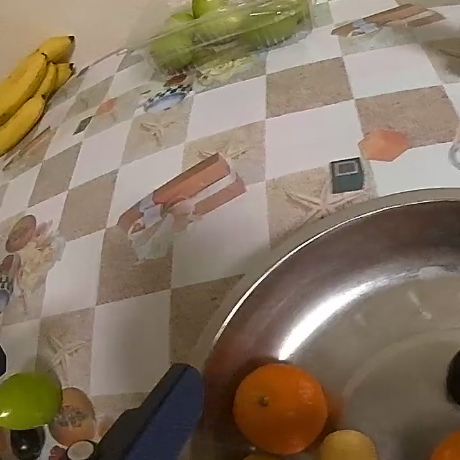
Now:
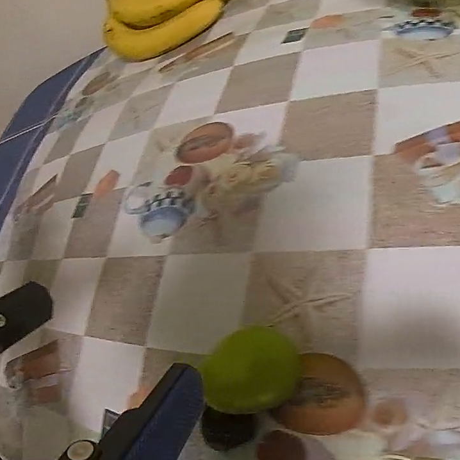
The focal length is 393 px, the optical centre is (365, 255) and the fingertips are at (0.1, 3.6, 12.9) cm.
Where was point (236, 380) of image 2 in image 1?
[8, 406]
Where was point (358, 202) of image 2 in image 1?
[93, 269]
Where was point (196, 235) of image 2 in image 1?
[14, 309]
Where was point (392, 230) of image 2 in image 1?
[109, 289]
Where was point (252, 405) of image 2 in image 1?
[26, 424]
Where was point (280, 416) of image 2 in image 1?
[55, 434]
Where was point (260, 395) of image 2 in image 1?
[30, 418]
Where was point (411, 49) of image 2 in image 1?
[150, 122]
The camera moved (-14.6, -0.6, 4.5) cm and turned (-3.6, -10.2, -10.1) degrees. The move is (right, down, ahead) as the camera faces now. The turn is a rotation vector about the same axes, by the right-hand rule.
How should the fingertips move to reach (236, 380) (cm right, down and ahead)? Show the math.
In image 1: (8, 406)
Lens distortion: too large to triangulate
Depth: about 14.4 cm
Right of the camera: about -5.1 cm
Down from the camera: about 4.9 cm
From the fingertips = (right, down, depth) - fingertips = (-5.1, 4.9, 14.4) - (0.1, 3.6, 12.9) = (-5.2, 1.3, 1.5) cm
Between the fingers? no
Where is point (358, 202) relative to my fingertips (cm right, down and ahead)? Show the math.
In image 1: (93, 269)
Lens distortion: too large to triangulate
Depth: about 22.1 cm
Right of the camera = (x - centre x) * depth / focal length = (358 - 365) * 22.1 / 393 = -0.4 cm
Down from the camera = (y - centre y) * depth / focal length = (202 - 255) * 22.1 / 393 = -3.0 cm
From the fingertips = (right, down, depth) - fingertips = (-0.4, -3.0, 22.1) - (0.1, 3.6, 12.9) = (-0.5, -6.6, 9.2) cm
Between the fingers? no
